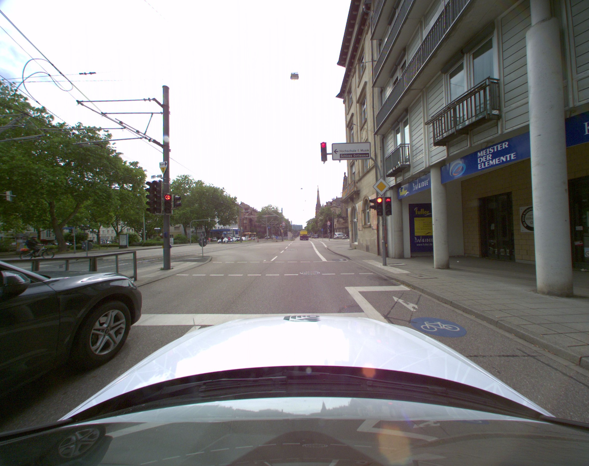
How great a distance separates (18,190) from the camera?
88.7 ft

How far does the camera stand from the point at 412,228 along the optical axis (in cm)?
1224

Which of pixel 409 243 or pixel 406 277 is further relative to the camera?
pixel 409 243

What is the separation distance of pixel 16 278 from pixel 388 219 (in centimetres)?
1314

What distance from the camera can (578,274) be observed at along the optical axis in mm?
6412

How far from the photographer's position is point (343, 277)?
7431mm

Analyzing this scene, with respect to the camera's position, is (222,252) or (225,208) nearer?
(222,252)

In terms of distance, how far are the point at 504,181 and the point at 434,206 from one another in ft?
13.3

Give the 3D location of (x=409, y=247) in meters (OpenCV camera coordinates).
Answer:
(6.11, 0.87, 12.16)

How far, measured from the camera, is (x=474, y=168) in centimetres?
680

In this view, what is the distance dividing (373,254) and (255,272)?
28.0 feet

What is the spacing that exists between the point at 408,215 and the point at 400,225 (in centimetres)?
77

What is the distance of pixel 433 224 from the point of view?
28.1 feet

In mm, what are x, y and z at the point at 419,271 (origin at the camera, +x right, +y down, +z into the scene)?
(4348, 1409, 7924)

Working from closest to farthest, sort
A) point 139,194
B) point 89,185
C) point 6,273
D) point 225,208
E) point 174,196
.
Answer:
point 6,273
point 174,196
point 89,185
point 139,194
point 225,208

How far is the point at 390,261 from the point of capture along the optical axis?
36.2 ft

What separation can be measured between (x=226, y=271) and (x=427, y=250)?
1060 centimetres

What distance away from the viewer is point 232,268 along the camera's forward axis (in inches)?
384

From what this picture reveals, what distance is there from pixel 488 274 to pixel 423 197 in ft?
20.7

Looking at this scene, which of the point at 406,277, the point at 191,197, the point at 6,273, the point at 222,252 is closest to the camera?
the point at 6,273

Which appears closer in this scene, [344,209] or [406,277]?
[406,277]

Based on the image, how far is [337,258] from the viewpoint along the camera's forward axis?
1359 centimetres

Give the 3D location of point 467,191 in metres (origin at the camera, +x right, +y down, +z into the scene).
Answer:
(8.99, -2.09, 11.70)
